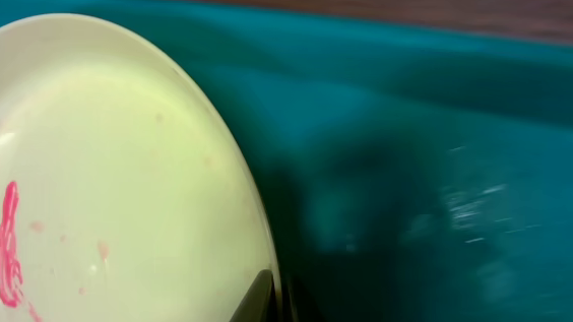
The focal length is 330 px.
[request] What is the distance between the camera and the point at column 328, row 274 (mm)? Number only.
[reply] 110
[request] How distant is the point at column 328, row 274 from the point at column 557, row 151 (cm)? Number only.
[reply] 7.7
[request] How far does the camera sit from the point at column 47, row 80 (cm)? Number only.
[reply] 14.1
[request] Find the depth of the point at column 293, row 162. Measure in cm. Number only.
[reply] 11.8
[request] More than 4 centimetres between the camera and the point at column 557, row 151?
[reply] Yes
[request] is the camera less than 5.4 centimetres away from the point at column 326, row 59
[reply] No
